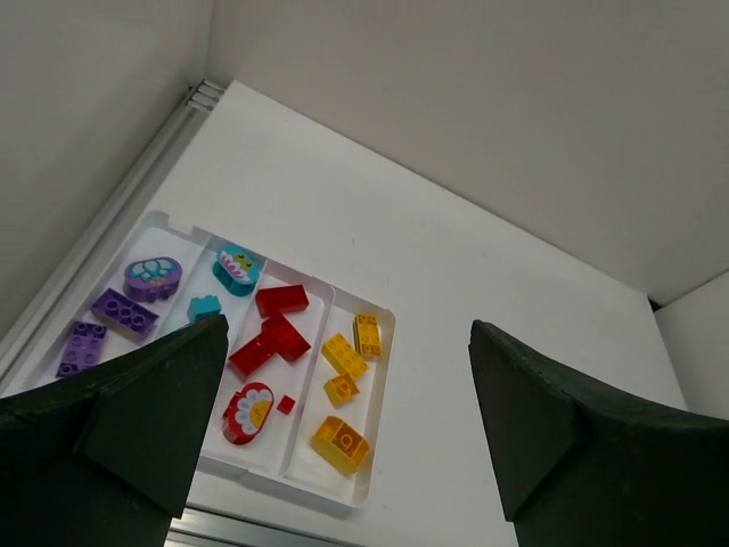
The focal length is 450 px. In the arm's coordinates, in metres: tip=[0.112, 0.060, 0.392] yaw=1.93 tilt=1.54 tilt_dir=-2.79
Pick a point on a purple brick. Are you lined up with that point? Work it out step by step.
Purple brick: pixel (82, 352)
Going straight down, the gripper lands at: (177, 512)
Error right in the picture ~ -0.128 m
Error up in the picture ~ 0.130 m
Picture right, in the arm's axes = (cos(yaw), sin(yaw)) = (cos(1.93), sin(1.93)) = (-0.352, 0.936)
Picture up, in the arm's axes = (-sin(yaw), cos(yaw)) = (-0.936, -0.352)
Move = error right * picture right + error up * picture up = -0.128 * (-0.352, 0.936) + 0.130 * (-0.936, -0.352) = (-0.077, -0.166) m
Goal = tip + move = (0.112, 0.060) + (-0.077, -0.166) = (0.035, -0.106) m
Length of the move = sqrt((-0.077)**2 + (-0.166)**2) = 0.183 m
Lined up (within 0.02 m)? 0.183 >= 0.02, so no
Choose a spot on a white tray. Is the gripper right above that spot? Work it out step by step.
White tray: pixel (279, 464)
Going straight down, the gripper lands at: (177, 512)
Error right in the picture ~ 0.094 m
Error up in the picture ~ 0.058 m
Picture right, in the arm's axes = (cos(yaw), sin(yaw)) = (cos(1.93), sin(1.93)) = (-0.352, 0.936)
Picture up, in the arm's axes = (-sin(yaw), cos(yaw)) = (-0.936, -0.352)
Move = error right * picture right + error up * picture up = 0.094 * (-0.352, 0.936) + 0.058 * (-0.936, -0.352) = (-0.087, 0.068) m
Goal = tip + move = (0.112, 0.060) + (-0.087, 0.068) = (0.025, 0.128) m
Length of the move = sqrt((-0.087)**2 + 0.068**2) = 0.110 m
Lined up (within 0.02 m)? 0.110 >= 0.02, so no
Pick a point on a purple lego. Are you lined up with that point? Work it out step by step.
Purple lego: pixel (115, 310)
Going straight down, the gripper lands at: (177, 512)
Error right in the picture ~ -0.116 m
Error up in the picture ~ 0.184 m
Picture right, in the arm's axes = (cos(yaw), sin(yaw)) = (cos(1.93), sin(1.93)) = (-0.352, 0.936)
Picture up, in the arm's axes = (-sin(yaw), cos(yaw)) = (-0.936, -0.352)
Move = error right * picture right + error up * picture up = -0.116 * (-0.352, 0.936) + 0.184 * (-0.936, -0.352) = (-0.131, -0.173) m
Goal = tip + move = (0.112, 0.060) + (-0.131, -0.173) = (-0.019, -0.113) m
Length of the move = sqrt((-0.131)**2 + (-0.173)**2) = 0.217 m
Lined up (within 0.02 m)? 0.217 >= 0.02, so no
